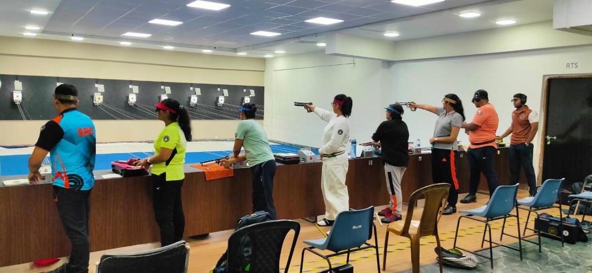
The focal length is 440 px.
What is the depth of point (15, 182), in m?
3.28
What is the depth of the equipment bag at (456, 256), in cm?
360.0
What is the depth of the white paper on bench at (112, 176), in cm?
370.9
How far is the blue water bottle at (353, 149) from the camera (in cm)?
533.2
